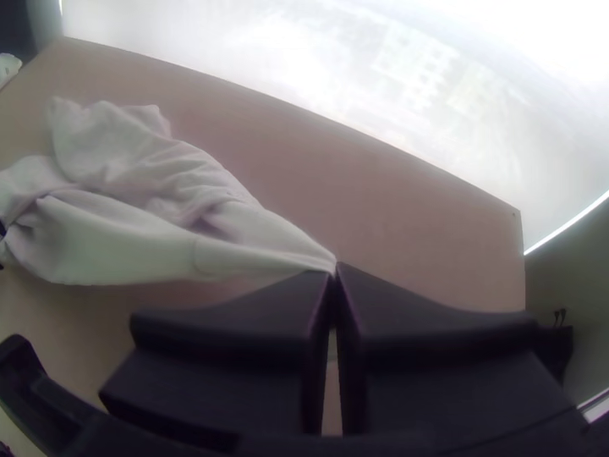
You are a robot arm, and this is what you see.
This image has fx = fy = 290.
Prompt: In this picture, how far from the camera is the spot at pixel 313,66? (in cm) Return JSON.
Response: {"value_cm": 52.8}

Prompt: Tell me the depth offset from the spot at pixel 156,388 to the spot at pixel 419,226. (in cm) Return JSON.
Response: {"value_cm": 34.1}

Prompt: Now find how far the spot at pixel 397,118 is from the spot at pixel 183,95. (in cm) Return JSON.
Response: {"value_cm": 42.2}

